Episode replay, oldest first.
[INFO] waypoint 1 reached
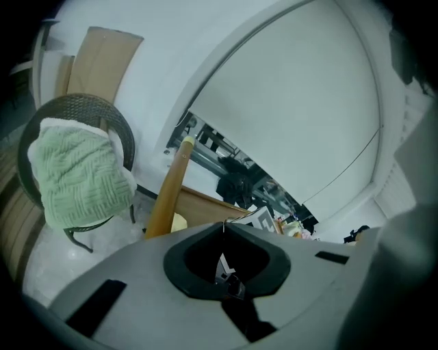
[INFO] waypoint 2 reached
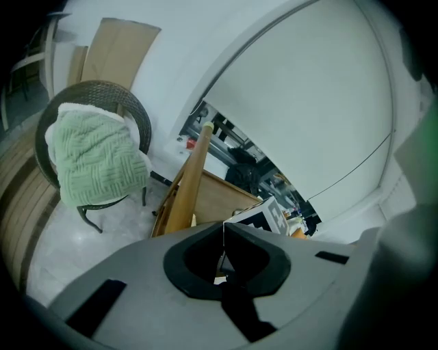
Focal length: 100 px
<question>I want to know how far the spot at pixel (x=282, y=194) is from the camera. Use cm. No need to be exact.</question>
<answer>173</answer>
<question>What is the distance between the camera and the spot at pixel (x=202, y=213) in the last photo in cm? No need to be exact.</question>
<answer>28</answer>
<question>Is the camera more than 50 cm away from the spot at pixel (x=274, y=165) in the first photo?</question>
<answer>Yes</answer>
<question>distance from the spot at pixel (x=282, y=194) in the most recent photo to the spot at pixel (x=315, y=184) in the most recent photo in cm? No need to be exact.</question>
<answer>75</answer>
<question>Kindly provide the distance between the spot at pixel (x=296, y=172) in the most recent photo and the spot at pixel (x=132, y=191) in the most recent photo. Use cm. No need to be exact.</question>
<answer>129</answer>
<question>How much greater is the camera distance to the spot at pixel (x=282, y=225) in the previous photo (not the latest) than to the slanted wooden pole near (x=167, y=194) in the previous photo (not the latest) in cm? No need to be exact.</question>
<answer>43</answer>
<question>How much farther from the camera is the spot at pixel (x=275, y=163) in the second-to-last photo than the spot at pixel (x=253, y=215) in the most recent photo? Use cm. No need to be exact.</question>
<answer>72</answer>
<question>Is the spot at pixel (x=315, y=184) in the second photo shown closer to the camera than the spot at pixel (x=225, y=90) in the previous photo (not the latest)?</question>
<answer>No</answer>
